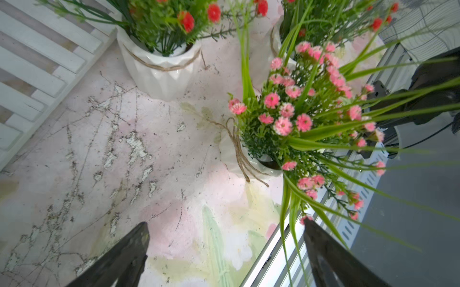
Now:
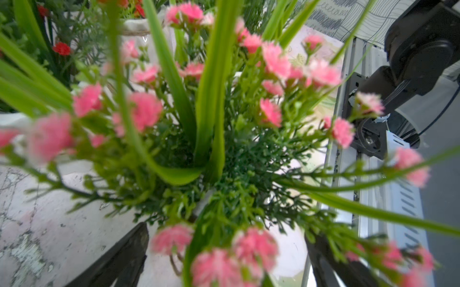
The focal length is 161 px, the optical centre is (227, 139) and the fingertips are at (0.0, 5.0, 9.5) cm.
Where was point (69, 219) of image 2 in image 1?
[158, 131]
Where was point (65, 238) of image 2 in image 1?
[157, 142]
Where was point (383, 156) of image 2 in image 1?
[367, 157]
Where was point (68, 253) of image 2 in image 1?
[159, 152]
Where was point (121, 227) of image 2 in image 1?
[190, 146]
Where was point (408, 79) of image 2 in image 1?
[413, 110]
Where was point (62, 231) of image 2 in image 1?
[155, 137]
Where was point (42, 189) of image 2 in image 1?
[139, 104]
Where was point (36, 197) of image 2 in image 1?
[136, 109]
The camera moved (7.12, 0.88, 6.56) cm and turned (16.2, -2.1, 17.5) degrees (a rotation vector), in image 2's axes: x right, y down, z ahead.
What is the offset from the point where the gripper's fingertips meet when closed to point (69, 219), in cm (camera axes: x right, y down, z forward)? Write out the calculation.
In image 1: (158, 131)
Lens distortion: small
With the camera's turn undone = (158, 131) rotated by (-16.2, 2.1, -17.5) degrees = (170, 198)
Parallax in x = 170 - 69 = 101 px
Pixels from centre = 170 - 227 = -57 px
Depth = (focal length · move right - pixels from centre · move ahead) / parallax = (161 · 7.12 - (-57) · 6.56) / 101 = (1146.32 - (-373.92)) / 101 = 1520.24 / 101 = 15.1 cm
Right of the camera ≈ -14.8 cm
Down from the camera ≈ 7.0 cm
From the fingertips = (right, down, depth) - fingertips = (-14.8, 7.0, 15.1) - (0.0, 5.0, 9.5) = (-14.8, 2.0, 5.6) cm
Is that point where the fingertips would close? no
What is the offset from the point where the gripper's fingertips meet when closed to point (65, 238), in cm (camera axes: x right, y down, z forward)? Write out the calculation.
In image 1: (157, 142)
Lens distortion: small
With the camera's turn undone = (157, 142) rotated by (-16.2, 2.1, -17.5) degrees = (171, 210)
Parallax in x = 171 - 65 = 106 px
Pixels from centre = 171 - 227 = -56 px
Depth = (focal length · move right - pixels from centre · move ahead) / parallax = (161 · 7.12 - (-56) · 6.56) / 106 = (1146.32 - (-367.36)) / 106 = 1513.68 / 106 = 14.3 cm
Right of the camera ≈ -14.4 cm
Down from the camera ≈ 8.2 cm
From the fingertips = (right, down, depth) - fingertips = (-14.4, 8.2, 14.3) - (0.0, 5.0, 9.5) = (-14.4, 3.2, 4.8) cm
Is that point where the fingertips would close? no
